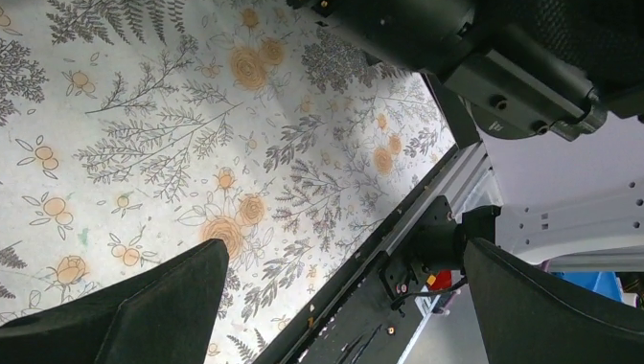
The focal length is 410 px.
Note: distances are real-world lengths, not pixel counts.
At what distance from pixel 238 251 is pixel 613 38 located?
328 millimetres

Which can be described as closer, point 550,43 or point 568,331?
point 568,331

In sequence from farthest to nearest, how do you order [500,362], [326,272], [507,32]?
1. [326,272]
2. [507,32]
3. [500,362]

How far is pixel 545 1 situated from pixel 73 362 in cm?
14.3

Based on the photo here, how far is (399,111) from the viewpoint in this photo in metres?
0.595

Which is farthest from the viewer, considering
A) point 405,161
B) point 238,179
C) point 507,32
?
point 405,161

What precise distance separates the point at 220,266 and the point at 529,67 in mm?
128

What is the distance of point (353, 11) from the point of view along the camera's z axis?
0.130 metres

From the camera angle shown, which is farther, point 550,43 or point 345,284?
point 345,284

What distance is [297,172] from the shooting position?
44.3 cm

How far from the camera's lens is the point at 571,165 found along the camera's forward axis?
0.709 m

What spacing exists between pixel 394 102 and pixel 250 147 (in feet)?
0.870

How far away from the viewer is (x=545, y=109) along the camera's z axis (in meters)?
0.157

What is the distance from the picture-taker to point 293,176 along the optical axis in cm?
43.9

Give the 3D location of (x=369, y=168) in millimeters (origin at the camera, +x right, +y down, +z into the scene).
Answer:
(62, -18, 528)

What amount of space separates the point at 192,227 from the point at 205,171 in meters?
0.050

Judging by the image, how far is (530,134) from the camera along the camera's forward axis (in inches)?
6.75

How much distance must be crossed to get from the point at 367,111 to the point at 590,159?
0.437m

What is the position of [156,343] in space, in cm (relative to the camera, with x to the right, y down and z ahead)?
(-3.8, 3.7, 9.6)

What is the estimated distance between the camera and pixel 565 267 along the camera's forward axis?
68.8cm

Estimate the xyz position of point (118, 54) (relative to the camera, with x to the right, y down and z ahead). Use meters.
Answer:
(-0.158, -0.100, 0.334)

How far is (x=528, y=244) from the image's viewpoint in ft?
1.367

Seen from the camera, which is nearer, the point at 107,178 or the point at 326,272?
the point at 107,178
